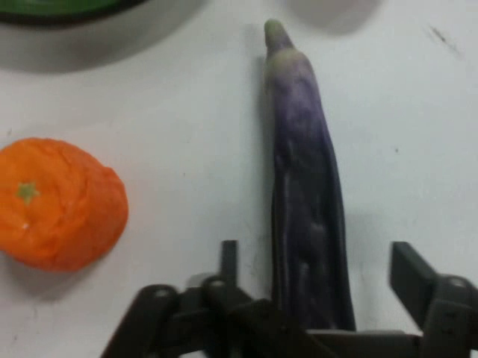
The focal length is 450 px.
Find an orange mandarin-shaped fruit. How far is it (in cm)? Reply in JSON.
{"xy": [60, 205], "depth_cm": 19.0}
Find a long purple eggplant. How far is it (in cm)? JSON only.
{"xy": [302, 186], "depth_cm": 21.2}
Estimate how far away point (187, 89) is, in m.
0.25
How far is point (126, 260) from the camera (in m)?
0.23
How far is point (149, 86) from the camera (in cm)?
24.7
